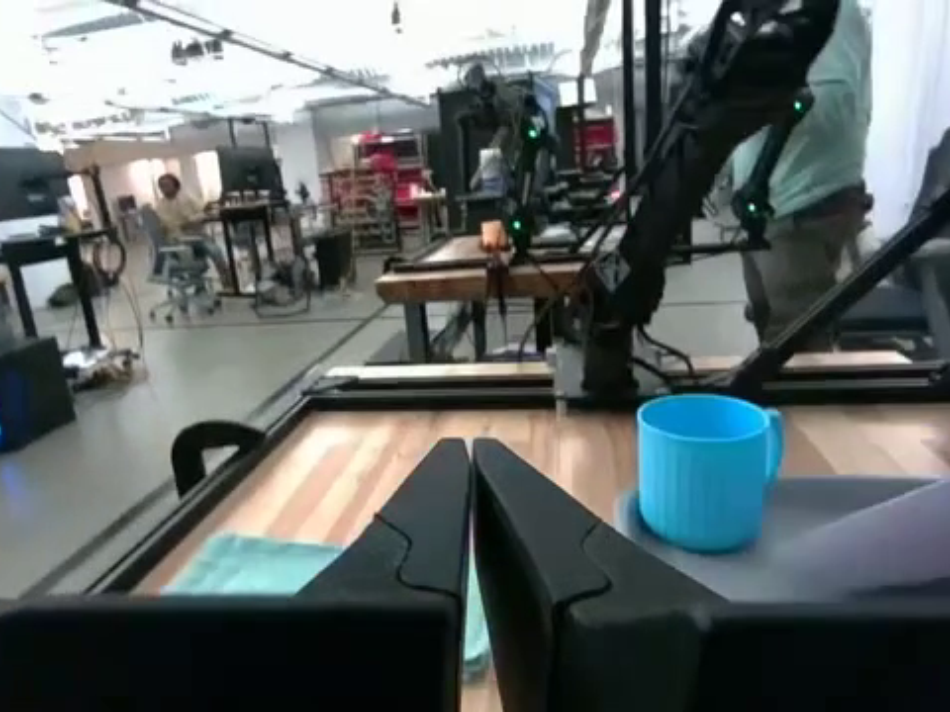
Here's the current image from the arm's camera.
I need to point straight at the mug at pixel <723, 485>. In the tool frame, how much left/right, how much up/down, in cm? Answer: 20.4 right; 18.1 down
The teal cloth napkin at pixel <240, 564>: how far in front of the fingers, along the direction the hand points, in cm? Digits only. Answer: 31.4
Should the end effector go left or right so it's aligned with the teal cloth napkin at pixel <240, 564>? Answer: left
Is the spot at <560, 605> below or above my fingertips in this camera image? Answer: below
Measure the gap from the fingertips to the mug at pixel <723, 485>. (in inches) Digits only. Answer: 15.9
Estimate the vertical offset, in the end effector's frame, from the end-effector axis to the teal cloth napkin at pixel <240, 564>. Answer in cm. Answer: 26.2 down
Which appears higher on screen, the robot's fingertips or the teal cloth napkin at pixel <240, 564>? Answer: the robot's fingertips
